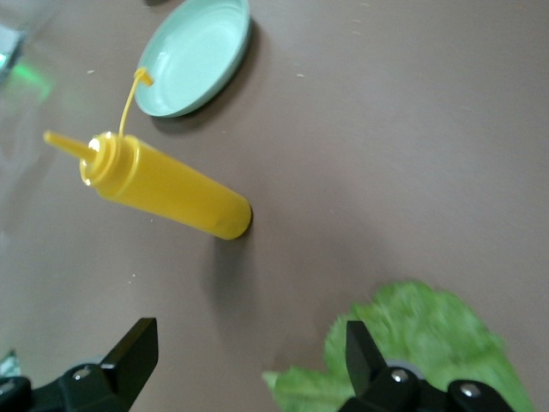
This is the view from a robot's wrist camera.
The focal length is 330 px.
Question: Of the two sideways gaps around the lettuce leaf at (422, 326), is the gap to the left border the smaller one?
Answer: no

Question: Which sideways error, right or left from the camera's view, does the lettuce leaf at (422, 326) have when the gripper is the reference?
Answer: right

